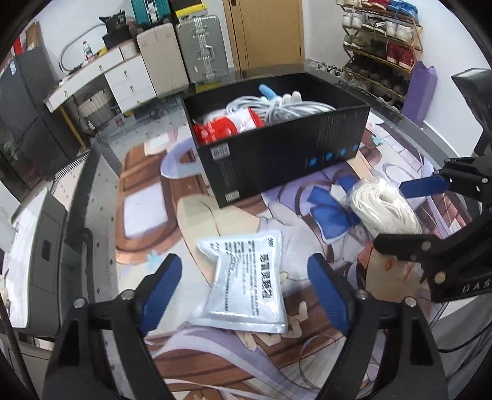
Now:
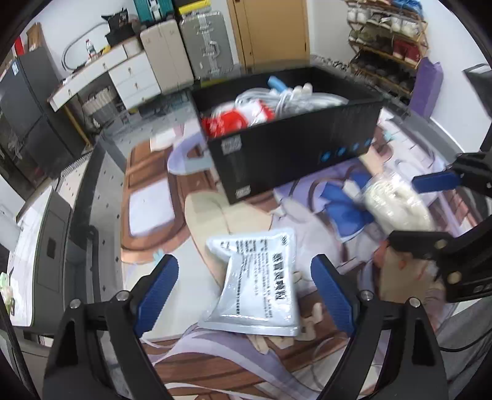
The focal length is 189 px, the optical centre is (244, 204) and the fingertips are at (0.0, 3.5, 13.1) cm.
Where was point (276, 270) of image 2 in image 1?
[263, 270]
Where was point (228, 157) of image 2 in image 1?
[218, 163]
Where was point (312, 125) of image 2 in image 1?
[299, 132]
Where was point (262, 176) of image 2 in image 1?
[250, 181]
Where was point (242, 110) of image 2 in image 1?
[232, 117]
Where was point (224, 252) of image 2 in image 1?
[213, 253]
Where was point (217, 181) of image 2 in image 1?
[208, 185]
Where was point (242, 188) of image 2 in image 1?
[231, 192]
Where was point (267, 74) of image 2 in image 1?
[258, 80]
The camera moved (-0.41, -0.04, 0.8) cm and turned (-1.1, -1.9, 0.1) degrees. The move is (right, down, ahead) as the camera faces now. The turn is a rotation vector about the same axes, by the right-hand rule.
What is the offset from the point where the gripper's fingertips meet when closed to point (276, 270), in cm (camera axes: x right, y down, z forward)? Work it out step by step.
In image 1: (263, 270)
Lens distortion: small
Corrected for the turn = (263, 270) rotated by (1.1, 1.9, -0.1) degrees = (269, 266)
Shift in x = 269 - 276 = -7 px, too small to triangulate
Depth by eye ≈ 12.6 cm
Right of the camera ≈ 2.2 cm
Down from the camera ≈ 4.6 cm
Offset = (right, down, depth) - fingertips = (2.2, 4.6, 12.6) - (0.0, 3.5, 13.1) = (2.2, 1.1, -0.5) cm
Between the fingers? maybe
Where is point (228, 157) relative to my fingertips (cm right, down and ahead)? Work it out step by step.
In image 1: (218, 163)
Lens distortion: small
Corrected for the turn = (218, 163) rotated by (1.1, 1.9, -0.1) degrees = (224, 159)
Shift in x = 224 - 228 = -4 px, too small to triangulate
Depth by eye ≈ 12.9 cm
Right of the camera = (x - centre x) * depth / focal length = (228 - 244) * 12.9 / 189 = -1.1 cm
Down from the camera = (y - centre y) * depth / focal length = (157 - 204) * 12.9 / 189 = -3.2 cm
Offset = (right, down, depth) - fingertips = (-1.1, -3.2, 12.9) - (0.0, 3.5, 13.1) = (-1.1, -6.7, -0.2) cm
Between the fingers? no
